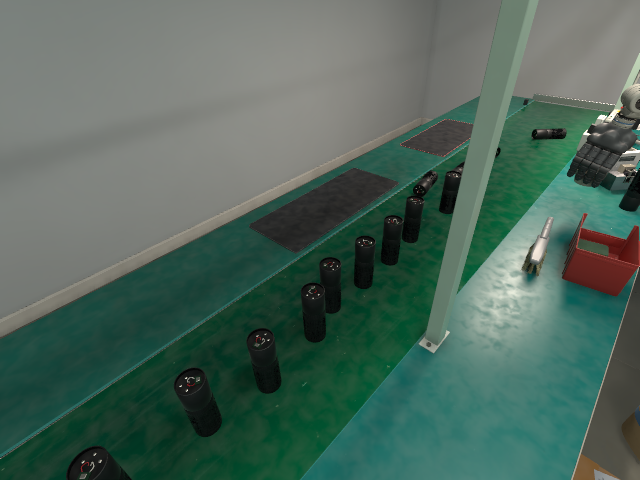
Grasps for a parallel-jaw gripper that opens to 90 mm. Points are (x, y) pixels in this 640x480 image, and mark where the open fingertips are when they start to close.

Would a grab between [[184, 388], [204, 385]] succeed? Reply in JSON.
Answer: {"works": false, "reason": "too_narrow"}

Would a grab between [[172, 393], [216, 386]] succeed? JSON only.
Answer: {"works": true}

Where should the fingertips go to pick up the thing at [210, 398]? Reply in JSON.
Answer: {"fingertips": [[173, 401], [213, 379]]}

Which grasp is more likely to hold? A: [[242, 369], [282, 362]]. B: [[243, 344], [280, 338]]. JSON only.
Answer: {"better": "B", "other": "slips"}

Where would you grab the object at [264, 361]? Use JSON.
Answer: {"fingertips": [[243, 353], [280, 343]]}

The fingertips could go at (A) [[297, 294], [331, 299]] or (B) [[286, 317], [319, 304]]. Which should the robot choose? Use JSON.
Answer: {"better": "A", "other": "finger_hits_object"}

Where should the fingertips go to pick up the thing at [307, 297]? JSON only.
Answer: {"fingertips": [[297, 301], [328, 298]]}

